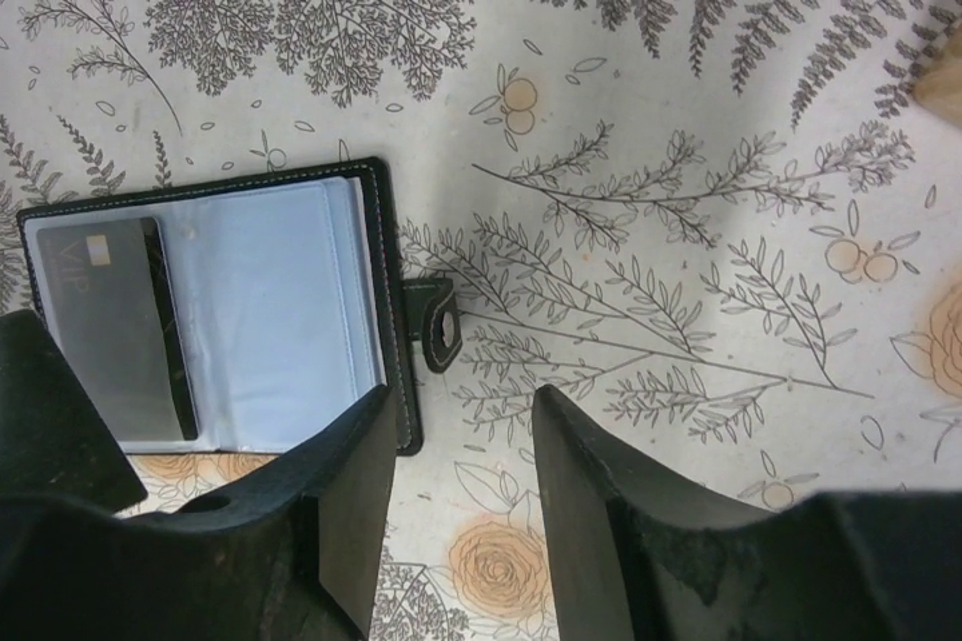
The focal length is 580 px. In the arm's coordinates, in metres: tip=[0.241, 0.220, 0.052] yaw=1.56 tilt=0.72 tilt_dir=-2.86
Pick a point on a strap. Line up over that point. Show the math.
Strap: at (436, 323)
Where the gripper would land: (500, 355)
Gap right in the picture ≈ -0.017 m
Gap up in the picture ≈ 0.014 m
Picture right, in the arm's axes = (cos(yaw), sin(yaw)) = (cos(1.56), sin(1.56)) = (0.011, 1.000)
Picture up, in the arm's axes = (-sin(yaw), cos(yaw)) = (-1.000, 0.011)
Move = gap right × picture right + gap up × picture up = -0.017 × (0.011, 1.000) + 0.014 × (-1.000, 0.011) = (-0.014, -0.017) m
Goal = tip + move = (0.241, 0.220) + (-0.014, -0.017) = (0.227, 0.203) m
Length of the move = √((-0.014)² + (-0.017)²) = 0.022 m
Lined up already (within 0.02 m)? 0.022 ≥ 0.02, so no
